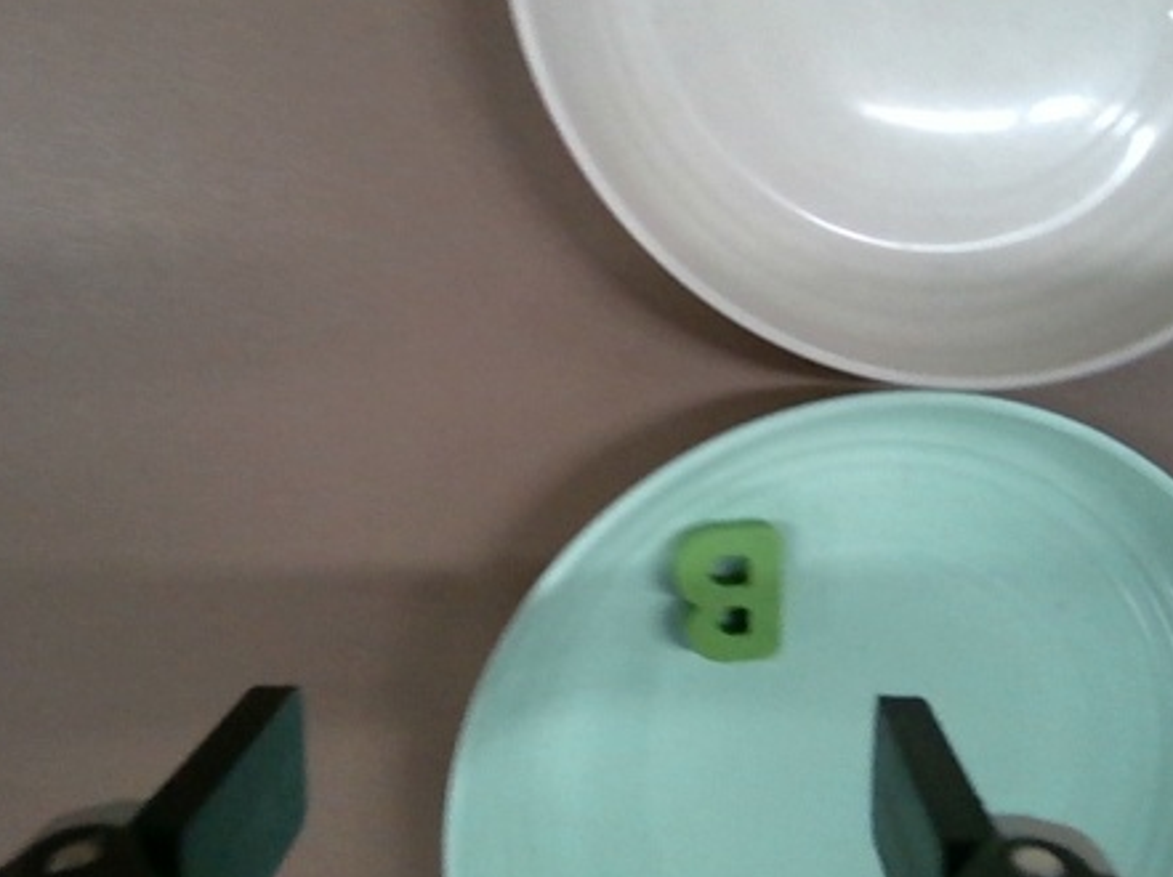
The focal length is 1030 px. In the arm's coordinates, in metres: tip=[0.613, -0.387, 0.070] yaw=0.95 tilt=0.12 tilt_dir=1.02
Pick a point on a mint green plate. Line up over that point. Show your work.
Mint green plate: at (1073, 721)
Going straight down, the gripper lands at: (573, 621)
Offset right in the image ≈ 0.122 m
Offset up in the image ≈ -0.036 m
Image right, in the arm's axes = (cos(yaw), sin(yaw)) = (cos(0.95), sin(0.95)) = (0.582, 0.813)
Image up, in the arm's axes = (-sin(yaw), cos(yaw)) = (-0.813, 0.582)
Move = offset right × image right + offset up × image up = 0.122 × (0.582, 0.813) + (-0.036) × (-0.813, 0.582) = (0.100, 0.078) m
Goal = tip + move = (0.613, -0.387) + (0.100, 0.078) = (0.713, -0.309) m
Length of the move = √(0.100² + 0.078²) = 0.127 m
Lined up before moving (within 0.02 m)? 0.127 ≥ 0.02, so no
